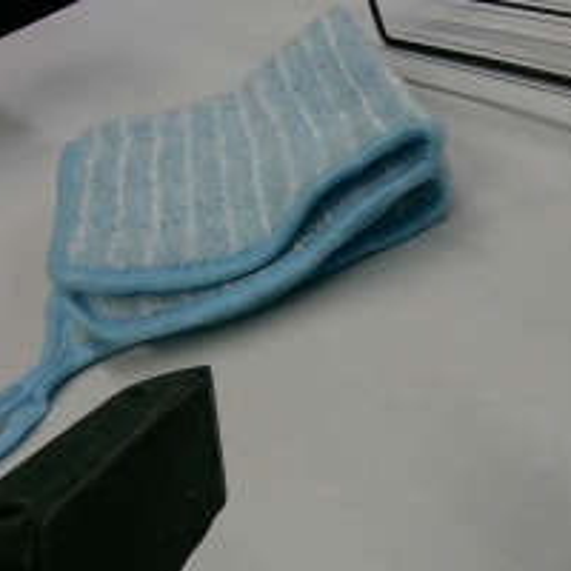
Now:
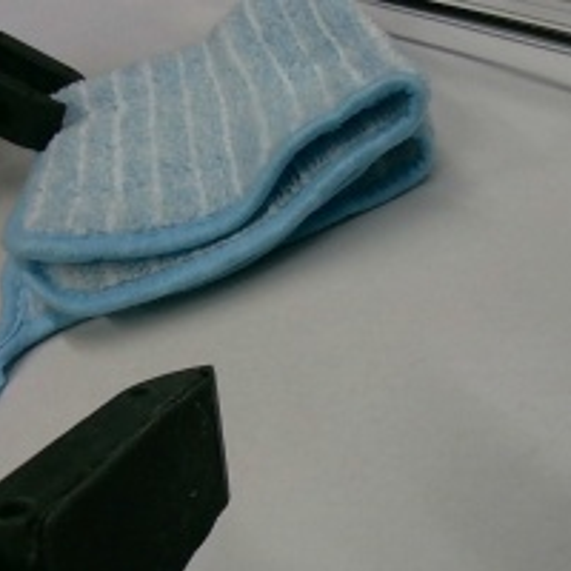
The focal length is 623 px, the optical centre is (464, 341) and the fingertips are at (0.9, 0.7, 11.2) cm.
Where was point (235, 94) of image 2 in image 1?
[266, 139]
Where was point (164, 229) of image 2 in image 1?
[197, 265]
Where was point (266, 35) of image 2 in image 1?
[296, 85]
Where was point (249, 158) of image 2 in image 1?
[278, 199]
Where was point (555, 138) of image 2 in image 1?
[565, 178]
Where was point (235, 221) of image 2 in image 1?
[263, 257]
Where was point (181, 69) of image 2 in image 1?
[216, 115]
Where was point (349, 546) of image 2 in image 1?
[369, 564]
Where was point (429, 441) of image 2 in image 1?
[445, 464]
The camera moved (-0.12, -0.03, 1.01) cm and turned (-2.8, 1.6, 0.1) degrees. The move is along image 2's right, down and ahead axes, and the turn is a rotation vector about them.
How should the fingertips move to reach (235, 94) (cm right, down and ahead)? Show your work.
Same point in image 1: (266, 139)
Lens distortion: small
Corrected for the turn = (266, 139) rotated by (2.8, -1.6, -0.1) degrees = (243, 103)
Shift in y = 103 - 94 = 9 px, too small to triangulate
Depth: about 23.6 cm
Right of the camera = (x - centre x) * depth / focal length = (235 - 464) * 23.6 / 623 = -8.7 cm
Down from the camera = (y - centre y) * depth / focal length = (94 - 341) * 23.6 / 623 = -9.4 cm
From the fingertips = (right, down, depth) - fingertips = (-8.7, -9.4, 23.6) - (0.9, 0.7, 11.2) = (-9.6, -10.1, 12.4) cm
Between the fingers? no
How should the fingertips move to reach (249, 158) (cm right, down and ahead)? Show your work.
Same point in image 1: (278, 199)
Lens distortion: small
Corrected for the turn = (278, 199) rotated by (2.8, -1.6, -0.1) degrees = (256, 166)
Shift in y = 166 - 158 = 8 px, too small to triangulate
Depth: about 20.5 cm
Right of the camera = (x - centre x) * depth / focal length = (249 - 464) * 20.5 / 623 = -7.1 cm
Down from the camera = (y - centre y) * depth / focal length = (158 - 341) * 20.5 / 623 = -6.0 cm
From the fingertips = (right, down, depth) - fingertips = (-7.1, -6.0, 20.5) - (0.9, 0.7, 11.2) = (-8.0, -6.7, 9.3) cm
Between the fingers? no
